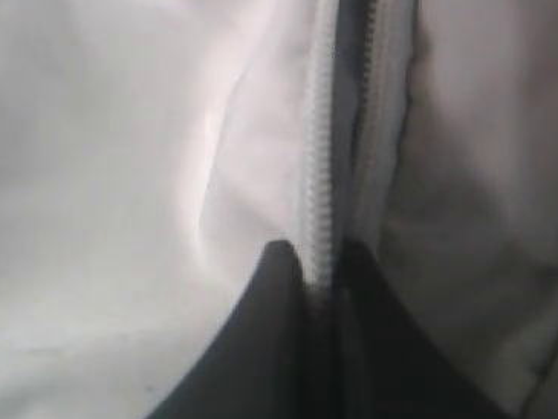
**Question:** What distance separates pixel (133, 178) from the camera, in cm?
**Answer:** 22.3 centimetres.

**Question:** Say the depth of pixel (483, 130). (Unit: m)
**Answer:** About 0.130 metres.

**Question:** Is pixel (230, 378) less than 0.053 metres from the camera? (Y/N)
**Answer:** N

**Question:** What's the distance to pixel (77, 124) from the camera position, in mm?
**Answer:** Maybe 233 millimetres.

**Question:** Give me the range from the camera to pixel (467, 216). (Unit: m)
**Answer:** Somewhere near 0.132 metres.

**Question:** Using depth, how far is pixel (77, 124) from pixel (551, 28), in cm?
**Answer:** About 15.1 centimetres.

